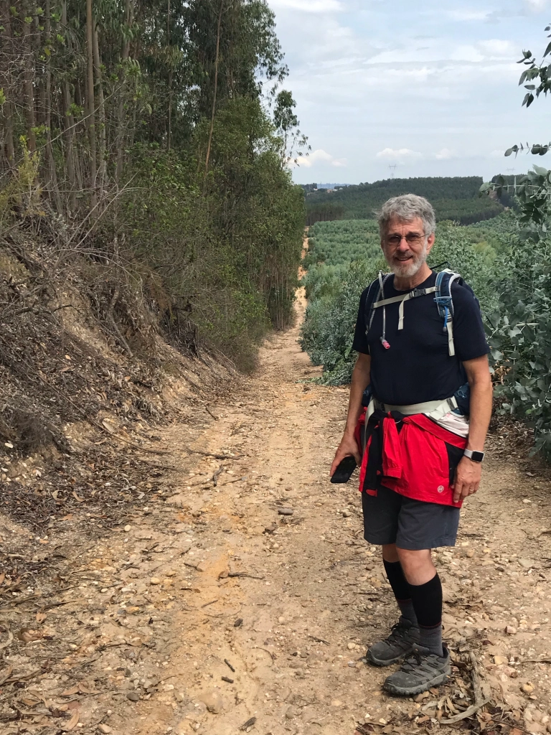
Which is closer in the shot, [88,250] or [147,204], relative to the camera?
[88,250]

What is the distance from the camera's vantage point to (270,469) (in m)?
6.16

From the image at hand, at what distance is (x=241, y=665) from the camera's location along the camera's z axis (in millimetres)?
2982

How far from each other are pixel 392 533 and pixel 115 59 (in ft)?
57.9

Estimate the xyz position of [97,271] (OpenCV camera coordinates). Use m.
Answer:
(-2.64, -1.42, 8.77)

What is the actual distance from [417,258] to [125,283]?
7.35 meters

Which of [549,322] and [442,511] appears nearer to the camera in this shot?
[442,511]

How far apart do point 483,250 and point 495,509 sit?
1373 centimetres

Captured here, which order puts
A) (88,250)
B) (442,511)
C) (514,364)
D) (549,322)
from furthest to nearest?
(88,250), (514,364), (549,322), (442,511)

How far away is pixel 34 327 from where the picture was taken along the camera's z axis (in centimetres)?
652

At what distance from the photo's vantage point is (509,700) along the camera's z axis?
2672mm

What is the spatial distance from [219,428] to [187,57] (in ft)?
61.5

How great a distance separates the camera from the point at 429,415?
2.56 meters

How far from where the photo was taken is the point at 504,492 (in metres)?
5.16

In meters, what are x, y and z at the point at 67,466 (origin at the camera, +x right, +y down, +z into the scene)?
(-1.84, 0.88, 5.25)

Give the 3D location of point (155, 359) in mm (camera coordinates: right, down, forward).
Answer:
(-1870, -117, 9211)

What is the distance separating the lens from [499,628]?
322 centimetres

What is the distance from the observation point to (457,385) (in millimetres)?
2576

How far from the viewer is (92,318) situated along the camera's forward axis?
850 cm

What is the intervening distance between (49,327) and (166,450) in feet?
6.68

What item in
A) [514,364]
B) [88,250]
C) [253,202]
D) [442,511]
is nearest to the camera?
[442,511]

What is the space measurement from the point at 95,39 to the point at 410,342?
471 inches

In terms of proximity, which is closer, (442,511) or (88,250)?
(442,511)
